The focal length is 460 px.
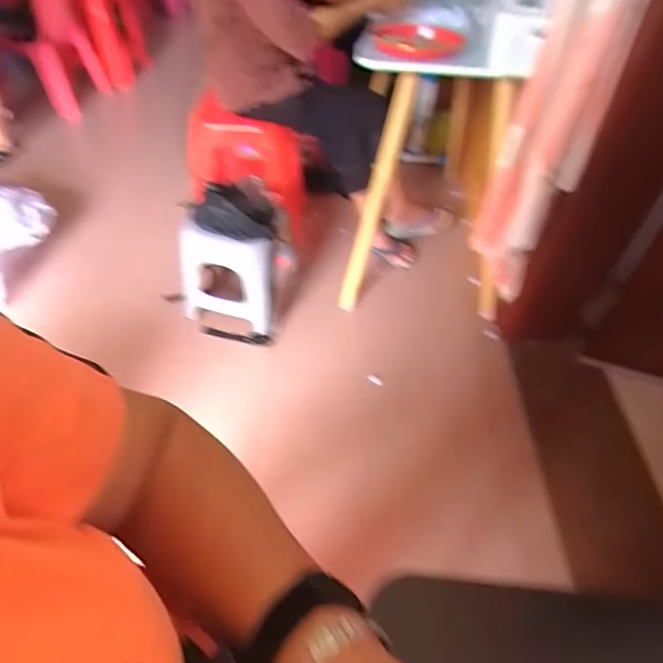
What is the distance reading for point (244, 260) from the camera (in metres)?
1.280

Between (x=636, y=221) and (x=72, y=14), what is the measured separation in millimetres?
2505

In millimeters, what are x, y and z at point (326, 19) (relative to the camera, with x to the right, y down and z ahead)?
(-12, -736, 1091)

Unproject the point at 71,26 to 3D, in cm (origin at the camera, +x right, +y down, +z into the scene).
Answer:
(-123.9, -145.0, 220.4)

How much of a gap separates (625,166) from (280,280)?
0.985 meters

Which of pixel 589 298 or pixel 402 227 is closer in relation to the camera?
pixel 589 298

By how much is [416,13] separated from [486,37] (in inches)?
13.96

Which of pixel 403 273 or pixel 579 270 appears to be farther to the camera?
pixel 403 273

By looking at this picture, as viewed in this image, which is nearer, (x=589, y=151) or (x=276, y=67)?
(x=589, y=151)

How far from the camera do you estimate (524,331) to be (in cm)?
136.5

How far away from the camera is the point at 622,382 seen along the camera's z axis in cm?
129.8

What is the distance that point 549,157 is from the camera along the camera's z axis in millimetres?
991

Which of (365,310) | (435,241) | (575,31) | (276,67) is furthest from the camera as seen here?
(435,241)

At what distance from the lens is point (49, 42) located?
7.151 feet

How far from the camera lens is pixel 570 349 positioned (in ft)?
4.348

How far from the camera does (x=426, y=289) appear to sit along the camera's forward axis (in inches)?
64.00

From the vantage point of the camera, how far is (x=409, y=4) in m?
1.228

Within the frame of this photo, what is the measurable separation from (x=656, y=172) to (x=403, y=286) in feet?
2.622

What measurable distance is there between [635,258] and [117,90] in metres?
2.485

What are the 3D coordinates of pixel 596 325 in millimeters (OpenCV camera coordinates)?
(730, -15, 1279)

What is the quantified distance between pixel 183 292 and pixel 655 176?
1.291m

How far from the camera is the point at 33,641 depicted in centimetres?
14.5

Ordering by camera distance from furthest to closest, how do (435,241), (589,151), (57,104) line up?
(57,104), (435,241), (589,151)
